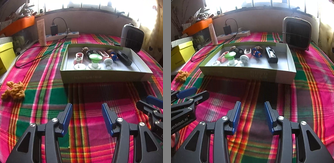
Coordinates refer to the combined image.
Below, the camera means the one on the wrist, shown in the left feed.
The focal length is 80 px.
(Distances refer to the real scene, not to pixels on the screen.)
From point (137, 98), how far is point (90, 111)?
111mm

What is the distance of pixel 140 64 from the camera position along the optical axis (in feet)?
0.656

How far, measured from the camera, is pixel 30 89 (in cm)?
15.6

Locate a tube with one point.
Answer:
(42, 32)

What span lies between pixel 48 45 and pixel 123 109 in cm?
38.5

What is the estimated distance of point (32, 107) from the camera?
0.413 ft

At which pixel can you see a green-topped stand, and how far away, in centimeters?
(95, 59), 17.5 centimeters

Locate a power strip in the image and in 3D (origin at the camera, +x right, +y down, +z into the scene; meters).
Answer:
[62, 36], at (-0.116, -0.264, 0.383)

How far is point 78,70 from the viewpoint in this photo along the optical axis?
0.449ft

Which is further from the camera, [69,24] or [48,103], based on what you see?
[69,24]

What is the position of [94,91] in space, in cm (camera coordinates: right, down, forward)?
(2.6, 2.0, 15.2)

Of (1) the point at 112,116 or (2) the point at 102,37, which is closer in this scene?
(1) the point at 112,116

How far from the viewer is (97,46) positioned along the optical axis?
0.242 m

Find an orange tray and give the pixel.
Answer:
(18, 25)

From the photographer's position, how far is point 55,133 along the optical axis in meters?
0.061

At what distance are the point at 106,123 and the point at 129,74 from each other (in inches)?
4.79

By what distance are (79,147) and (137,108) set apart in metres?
0.128

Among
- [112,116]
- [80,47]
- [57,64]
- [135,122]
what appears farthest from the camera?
[80,47]

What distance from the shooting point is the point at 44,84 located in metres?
0.165

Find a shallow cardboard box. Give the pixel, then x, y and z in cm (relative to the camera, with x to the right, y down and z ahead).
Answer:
(106, 76), at (5.0, -1.0, 15.2)

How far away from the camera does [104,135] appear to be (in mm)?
96

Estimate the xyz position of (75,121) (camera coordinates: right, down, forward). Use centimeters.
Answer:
(-1.1, 6.5, 11.2)

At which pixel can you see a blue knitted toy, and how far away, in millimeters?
(114,56), 214 millimeters
